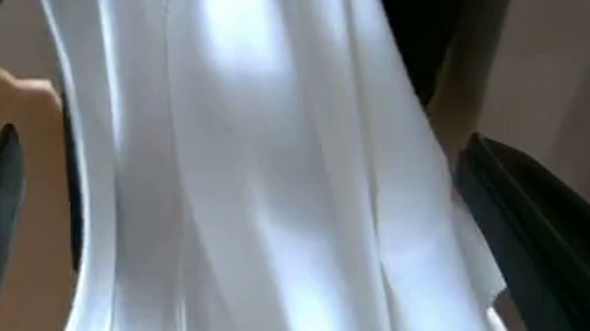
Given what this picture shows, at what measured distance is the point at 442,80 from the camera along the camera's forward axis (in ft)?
2.894

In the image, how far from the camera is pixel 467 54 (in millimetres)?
820

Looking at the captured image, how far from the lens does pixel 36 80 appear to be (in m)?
1.784

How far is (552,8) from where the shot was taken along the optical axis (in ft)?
2.366

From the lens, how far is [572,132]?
0.899 m

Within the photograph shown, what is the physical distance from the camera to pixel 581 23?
29.18 inches

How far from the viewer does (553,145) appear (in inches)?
36.78

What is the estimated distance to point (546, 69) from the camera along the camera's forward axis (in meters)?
0.799

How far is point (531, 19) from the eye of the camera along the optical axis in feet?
2.403
